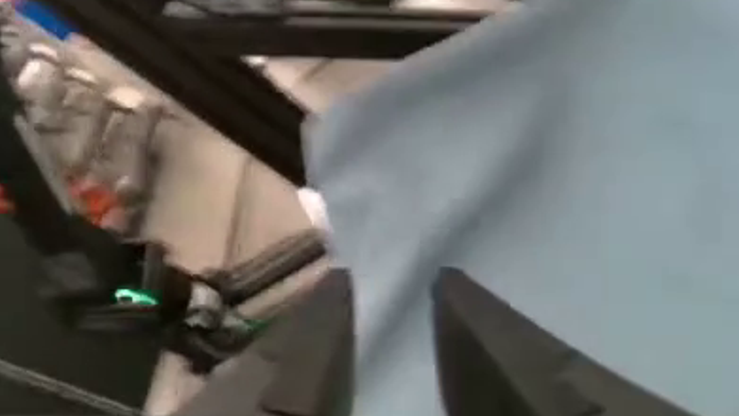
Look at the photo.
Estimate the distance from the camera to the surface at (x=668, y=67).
approximately 24.3 cm
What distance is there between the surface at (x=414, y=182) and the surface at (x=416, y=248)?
approximately 3.2 cm
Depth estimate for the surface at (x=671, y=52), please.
approximately 24.4 cm
